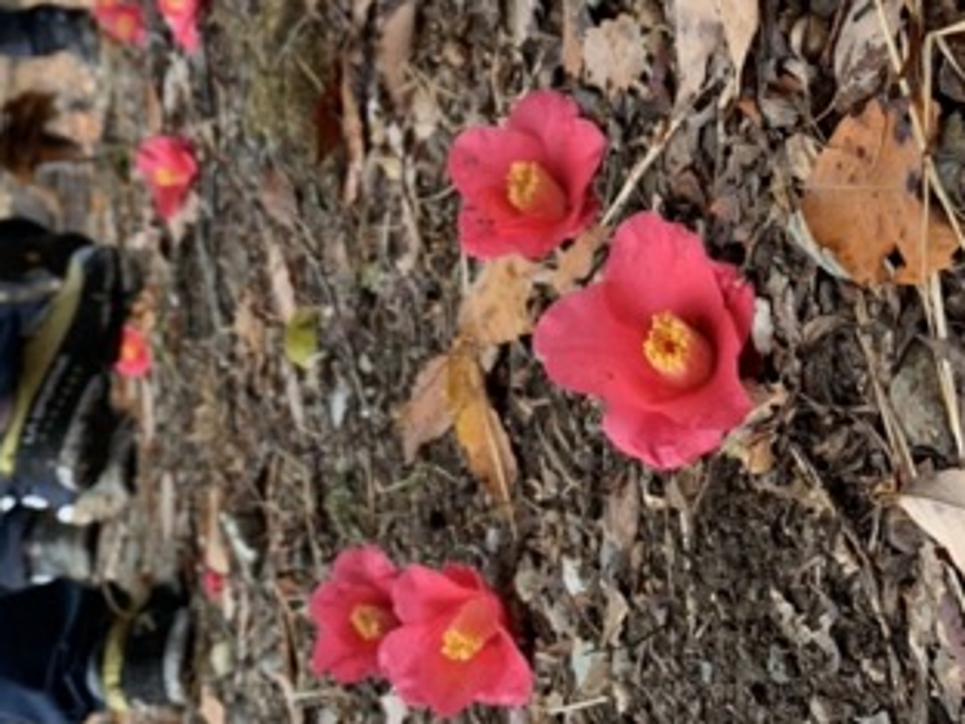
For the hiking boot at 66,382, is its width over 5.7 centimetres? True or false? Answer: true
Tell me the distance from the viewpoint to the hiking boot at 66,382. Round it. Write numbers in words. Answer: two hundred thirty-five centimetres
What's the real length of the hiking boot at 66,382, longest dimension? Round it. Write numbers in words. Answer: twenty-six centimetres
